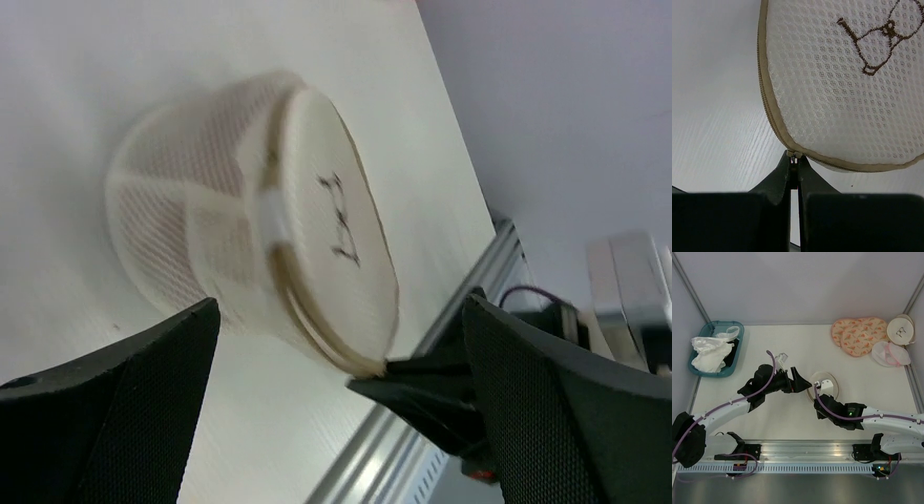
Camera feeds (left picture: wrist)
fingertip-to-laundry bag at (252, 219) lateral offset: Left: 1.5in.
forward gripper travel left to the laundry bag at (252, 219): 1.9in.
